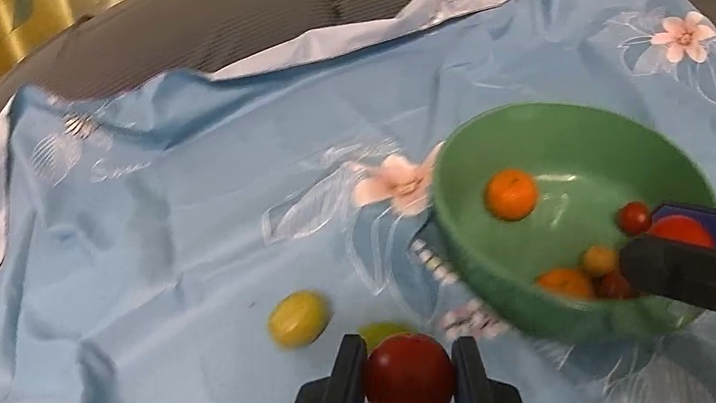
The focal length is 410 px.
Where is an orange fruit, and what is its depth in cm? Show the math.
Position in the image: (512, 194)
Opposite edges: (499, 218), (523, 171)
Span in pixels = √((523 − 499)² + (218 − 171)²) = 53 px
Physical span ≈ 4.3 cm
Depth = focal length × physical span ÷ span in pixels = 410 × 4.3 ÷ 53 = 33.3 cm
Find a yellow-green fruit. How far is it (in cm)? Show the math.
Position in the image: (298, 320)
Opposite edges: (280, 301), (317, 337)
Span in pixels = √((317 − 280)² + (337 − 301)²) = 52 px
Physical span ≈ 3.5 cm
Depth = focal length × physical span ÷ span in pixels = 410 × 3.5 ÷ 52 = 27.6 cm
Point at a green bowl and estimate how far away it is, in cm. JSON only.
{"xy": [591, 160], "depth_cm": 34.2}
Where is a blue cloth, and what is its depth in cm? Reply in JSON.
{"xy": [167, 209], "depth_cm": 37.8}
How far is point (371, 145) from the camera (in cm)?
40.8
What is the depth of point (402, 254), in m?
0.295
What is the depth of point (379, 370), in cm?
10.9
